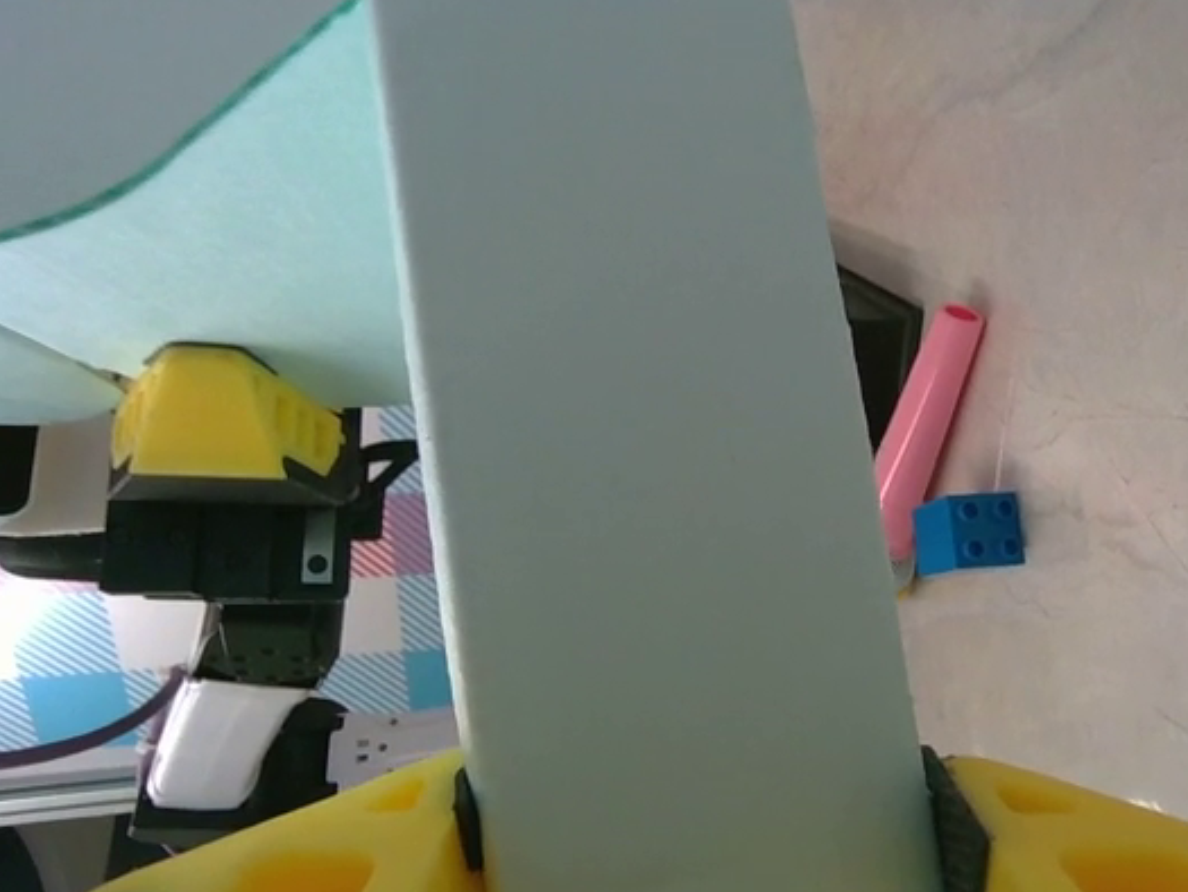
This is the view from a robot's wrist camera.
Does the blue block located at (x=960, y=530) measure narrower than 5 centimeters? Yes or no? Yes.
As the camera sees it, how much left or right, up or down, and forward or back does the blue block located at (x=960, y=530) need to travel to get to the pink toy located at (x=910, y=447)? Left: 0.8 centimeters, up: 3.6 centimeters, forward: 5.5 centimeters.
